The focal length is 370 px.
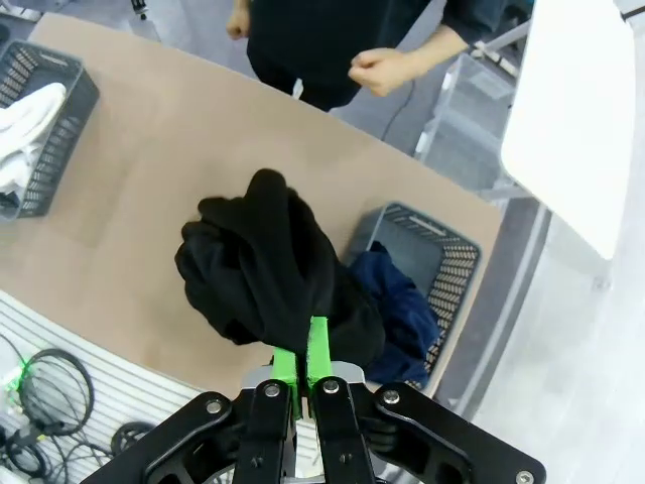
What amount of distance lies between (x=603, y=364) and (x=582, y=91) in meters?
1.10

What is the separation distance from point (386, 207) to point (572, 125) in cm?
73.6

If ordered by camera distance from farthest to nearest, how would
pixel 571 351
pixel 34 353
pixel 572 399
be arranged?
pixel 571 351 → pixel 572 399 → pixel 34 353

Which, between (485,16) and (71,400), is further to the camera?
(71,400)

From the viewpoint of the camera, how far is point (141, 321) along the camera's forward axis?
2.082 ft

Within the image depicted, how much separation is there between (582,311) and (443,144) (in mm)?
1052

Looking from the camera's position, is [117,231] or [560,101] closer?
[117,231]

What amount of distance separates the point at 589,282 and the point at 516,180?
1.06 metres

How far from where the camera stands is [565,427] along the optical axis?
1.21 m

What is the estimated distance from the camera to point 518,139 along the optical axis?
802 mm

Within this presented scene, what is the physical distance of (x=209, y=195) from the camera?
0.65m

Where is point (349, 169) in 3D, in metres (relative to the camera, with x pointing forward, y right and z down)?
(0.706, 0.053, -0.163)

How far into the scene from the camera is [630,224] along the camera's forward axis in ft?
4.21

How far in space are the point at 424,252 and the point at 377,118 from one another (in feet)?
3.58

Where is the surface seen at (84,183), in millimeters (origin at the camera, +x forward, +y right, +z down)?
(592, -457, -134)

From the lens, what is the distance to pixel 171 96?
62.1cm

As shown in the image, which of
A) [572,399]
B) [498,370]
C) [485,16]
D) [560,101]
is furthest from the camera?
[498,370]

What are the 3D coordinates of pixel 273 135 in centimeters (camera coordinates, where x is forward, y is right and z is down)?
(67.0, -9.3, -22.3)

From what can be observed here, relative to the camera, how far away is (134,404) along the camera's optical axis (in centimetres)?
76.8

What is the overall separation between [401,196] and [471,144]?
1.19 meters

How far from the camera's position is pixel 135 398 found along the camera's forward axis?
769mm

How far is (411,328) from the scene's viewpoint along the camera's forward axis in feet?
1.74

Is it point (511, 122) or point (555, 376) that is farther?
point (555, 376)
